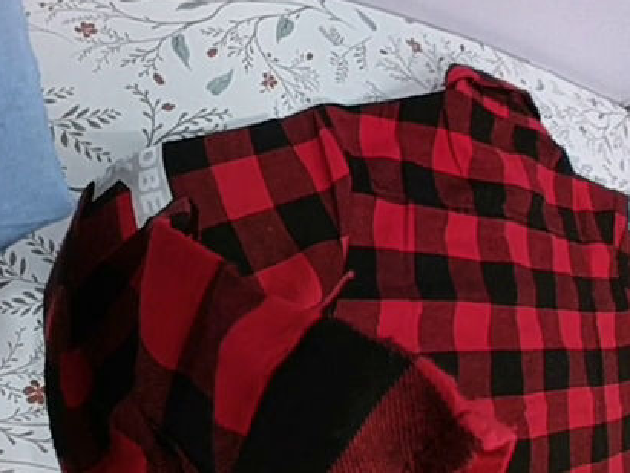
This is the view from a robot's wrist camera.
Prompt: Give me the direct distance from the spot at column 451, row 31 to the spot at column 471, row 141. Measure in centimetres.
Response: 17.6 centimetres

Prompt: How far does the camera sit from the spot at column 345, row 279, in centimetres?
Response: 36.2 centimetres

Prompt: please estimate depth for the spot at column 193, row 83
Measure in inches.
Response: 14.1 inches

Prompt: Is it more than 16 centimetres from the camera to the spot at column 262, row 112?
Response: yes

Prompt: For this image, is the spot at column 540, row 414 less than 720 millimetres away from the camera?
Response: yes

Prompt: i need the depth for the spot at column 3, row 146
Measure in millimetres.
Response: 102 millimetres

